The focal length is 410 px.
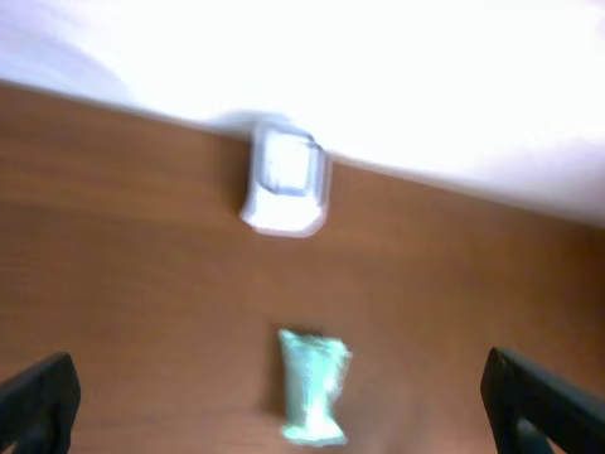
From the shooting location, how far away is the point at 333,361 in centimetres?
52.9

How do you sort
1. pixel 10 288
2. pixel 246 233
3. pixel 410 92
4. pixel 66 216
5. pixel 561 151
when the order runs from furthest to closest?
pixel 561 151 > pixel 246 233 > pixel 410 92 > pixel 66 216 > pixel 10 288

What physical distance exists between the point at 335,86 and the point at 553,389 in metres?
0.47

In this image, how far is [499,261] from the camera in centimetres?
75.0

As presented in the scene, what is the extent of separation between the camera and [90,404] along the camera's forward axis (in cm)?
42.3

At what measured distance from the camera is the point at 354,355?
573mm

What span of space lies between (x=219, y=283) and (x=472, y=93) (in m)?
0.39

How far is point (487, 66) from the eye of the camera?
0.47 m

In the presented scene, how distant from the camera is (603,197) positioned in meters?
0.80

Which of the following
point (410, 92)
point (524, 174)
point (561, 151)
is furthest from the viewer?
point (524, 174)

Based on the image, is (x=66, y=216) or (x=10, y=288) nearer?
(x=10, y=288)

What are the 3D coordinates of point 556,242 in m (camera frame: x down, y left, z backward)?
(0.031, -0.506, -0.835)

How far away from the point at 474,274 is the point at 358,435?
1.124 feet

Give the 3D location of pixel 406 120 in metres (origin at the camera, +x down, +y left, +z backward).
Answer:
(-0.146, -0.142, -0.567)

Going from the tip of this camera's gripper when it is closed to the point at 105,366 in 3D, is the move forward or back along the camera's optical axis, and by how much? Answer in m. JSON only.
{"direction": "forward", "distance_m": 0.345}

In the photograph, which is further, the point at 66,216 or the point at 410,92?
the point at 410,92

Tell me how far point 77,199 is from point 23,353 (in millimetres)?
180

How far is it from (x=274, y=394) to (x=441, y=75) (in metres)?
0.43

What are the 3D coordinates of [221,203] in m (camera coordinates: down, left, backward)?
(-0.032, 0.112, -0.556)

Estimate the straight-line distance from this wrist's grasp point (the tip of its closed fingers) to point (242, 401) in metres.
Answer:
0.44

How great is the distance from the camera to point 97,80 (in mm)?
488

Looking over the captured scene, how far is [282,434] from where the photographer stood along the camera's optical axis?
500mm

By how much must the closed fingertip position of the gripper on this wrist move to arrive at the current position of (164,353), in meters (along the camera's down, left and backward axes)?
(0.114, 0.156, -0.375)

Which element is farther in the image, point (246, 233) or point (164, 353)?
point (246, 233)

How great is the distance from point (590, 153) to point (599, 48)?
0.25m

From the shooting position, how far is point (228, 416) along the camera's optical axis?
0.48m

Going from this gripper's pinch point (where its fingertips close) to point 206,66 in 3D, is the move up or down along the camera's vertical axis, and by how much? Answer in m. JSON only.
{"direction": "up", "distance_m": 0.219}
